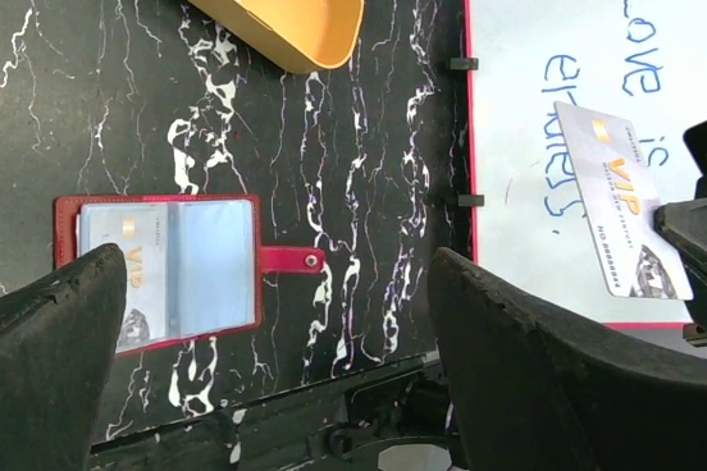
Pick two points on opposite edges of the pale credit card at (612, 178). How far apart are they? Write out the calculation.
True span ≈ 8.3 cm
Opposite edges: (590, 110), (652, 297)
Span in pixels = sqrt((652 - 590)^2 + (297 - 110)^2) = 197 px
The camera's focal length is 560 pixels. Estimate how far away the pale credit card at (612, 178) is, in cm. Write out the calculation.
Distance = focal length * true span / span in pixels = 560 * 8.3 / 197 = 23.6 cm
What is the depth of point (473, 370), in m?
0.11
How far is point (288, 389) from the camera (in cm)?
46.7
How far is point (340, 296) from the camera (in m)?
0.51
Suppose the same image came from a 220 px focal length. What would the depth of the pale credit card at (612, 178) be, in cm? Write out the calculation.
Distance = focal length * true span / span in pixels = 220 * 8.3 / 197 = 9.3 cm
